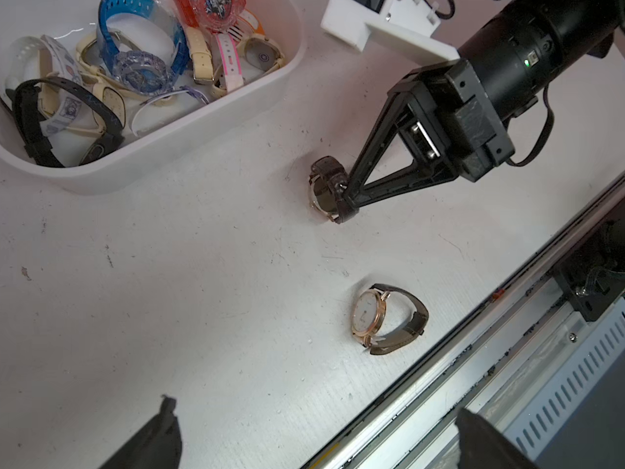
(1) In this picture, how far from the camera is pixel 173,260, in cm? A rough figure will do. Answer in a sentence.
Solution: I'd estimate 27 centimetres.
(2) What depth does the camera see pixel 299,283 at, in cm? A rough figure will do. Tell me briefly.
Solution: 29 centimetres, roughly.
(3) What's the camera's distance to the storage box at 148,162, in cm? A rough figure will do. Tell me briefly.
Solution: 26 centimetres or so.
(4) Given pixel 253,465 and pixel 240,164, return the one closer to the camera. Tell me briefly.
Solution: Looks like pixel 253,465.
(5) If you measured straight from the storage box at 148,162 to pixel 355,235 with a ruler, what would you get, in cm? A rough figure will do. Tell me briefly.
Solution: Somewhere around 19 centimetres.
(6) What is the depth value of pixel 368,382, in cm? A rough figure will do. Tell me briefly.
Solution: Around 29 centimetres.
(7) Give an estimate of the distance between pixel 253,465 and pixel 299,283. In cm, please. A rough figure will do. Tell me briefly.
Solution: Around 14 centimetres, point to point.
